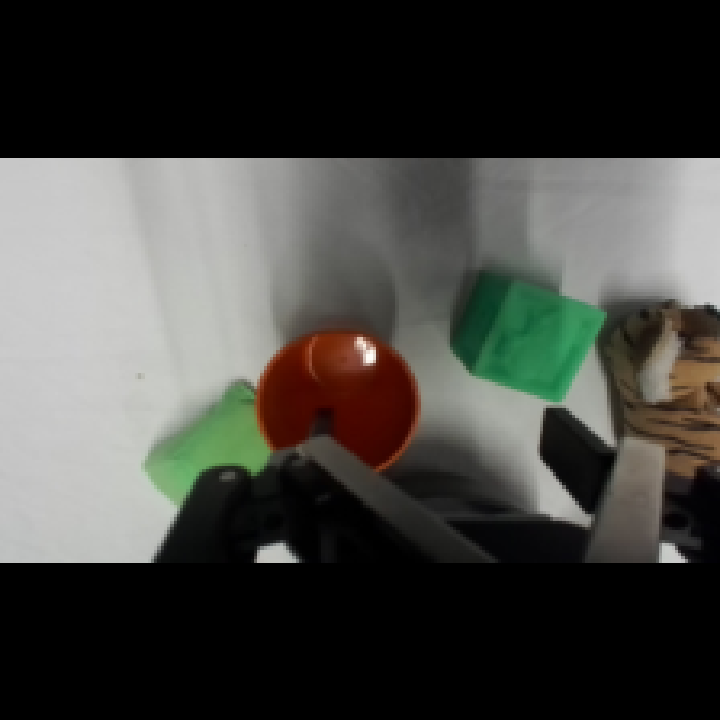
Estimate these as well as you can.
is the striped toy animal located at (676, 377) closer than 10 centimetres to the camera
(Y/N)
N.
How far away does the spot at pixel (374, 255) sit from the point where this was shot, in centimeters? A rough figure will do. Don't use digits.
Twenty-four centimetres.
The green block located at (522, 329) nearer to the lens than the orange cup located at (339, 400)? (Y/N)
Y.
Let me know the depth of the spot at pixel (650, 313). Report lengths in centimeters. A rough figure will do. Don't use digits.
Twenty-three centimetres.
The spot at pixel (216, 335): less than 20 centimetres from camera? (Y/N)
N.
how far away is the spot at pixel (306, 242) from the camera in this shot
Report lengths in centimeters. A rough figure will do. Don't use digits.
Twenty-four centimetres.
